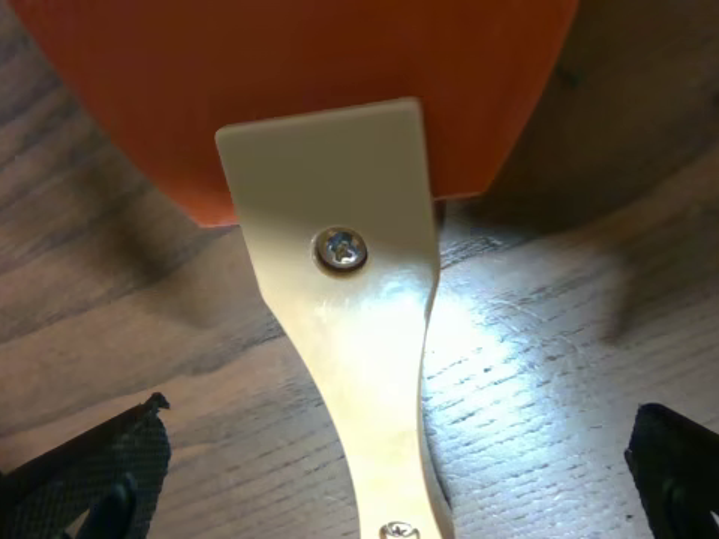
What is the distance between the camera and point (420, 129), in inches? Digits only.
2.9
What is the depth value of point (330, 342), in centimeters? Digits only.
9.4
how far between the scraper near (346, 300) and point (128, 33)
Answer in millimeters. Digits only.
55
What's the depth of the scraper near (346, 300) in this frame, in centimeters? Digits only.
8.9
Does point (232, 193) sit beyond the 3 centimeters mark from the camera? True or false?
True.
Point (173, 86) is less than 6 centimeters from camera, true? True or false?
False.
